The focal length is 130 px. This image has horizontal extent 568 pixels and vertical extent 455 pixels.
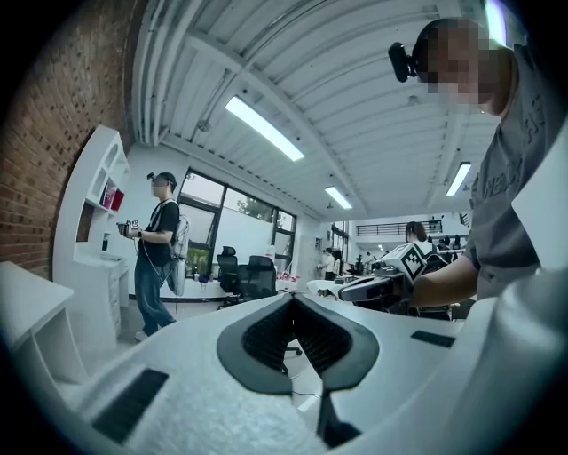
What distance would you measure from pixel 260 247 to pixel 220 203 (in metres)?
1.545

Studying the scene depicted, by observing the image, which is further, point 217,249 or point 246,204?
point 246,204

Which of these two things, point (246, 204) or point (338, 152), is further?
point (246, 204)

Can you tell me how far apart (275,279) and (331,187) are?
2095 mm

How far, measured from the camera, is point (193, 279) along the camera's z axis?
224.1 centimetres

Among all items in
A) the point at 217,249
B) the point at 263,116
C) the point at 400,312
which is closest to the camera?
the point at 400,312

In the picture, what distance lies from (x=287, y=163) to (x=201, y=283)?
2947mm

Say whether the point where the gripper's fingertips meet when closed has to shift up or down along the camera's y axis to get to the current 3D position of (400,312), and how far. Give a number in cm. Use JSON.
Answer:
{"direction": "down", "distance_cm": 12.7}

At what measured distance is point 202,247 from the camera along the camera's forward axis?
2599 millimetres

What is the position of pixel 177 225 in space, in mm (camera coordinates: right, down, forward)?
(-1081, -30, 1100)

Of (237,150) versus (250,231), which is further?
(250,231)

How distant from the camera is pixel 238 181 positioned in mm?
3106

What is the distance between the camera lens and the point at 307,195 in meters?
3.959

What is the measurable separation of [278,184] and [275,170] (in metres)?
0.634

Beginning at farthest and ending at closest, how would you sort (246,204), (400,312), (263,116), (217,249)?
(246,204), (217,249), (263,116), (400,312)

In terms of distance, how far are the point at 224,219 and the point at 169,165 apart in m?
1.598

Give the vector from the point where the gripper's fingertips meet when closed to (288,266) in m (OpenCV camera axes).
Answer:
(0.043, 1.253, 4.414)

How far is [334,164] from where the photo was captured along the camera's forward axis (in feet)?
7.134

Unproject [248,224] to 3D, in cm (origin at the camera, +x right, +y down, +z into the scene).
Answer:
(-100.1, -10.3, 341.3)

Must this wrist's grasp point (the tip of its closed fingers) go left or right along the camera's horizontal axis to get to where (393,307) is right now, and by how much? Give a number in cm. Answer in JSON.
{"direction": "right", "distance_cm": 21.7}

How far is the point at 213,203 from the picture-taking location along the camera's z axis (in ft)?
9.274

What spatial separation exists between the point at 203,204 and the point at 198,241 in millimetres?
805

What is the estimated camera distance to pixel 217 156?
2.500 meters

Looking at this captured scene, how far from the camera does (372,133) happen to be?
157.4 cm

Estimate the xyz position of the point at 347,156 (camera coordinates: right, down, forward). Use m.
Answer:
(1.101, -1.313, 2.175)

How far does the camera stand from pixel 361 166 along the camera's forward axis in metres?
2.335

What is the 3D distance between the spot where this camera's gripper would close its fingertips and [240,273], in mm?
1383
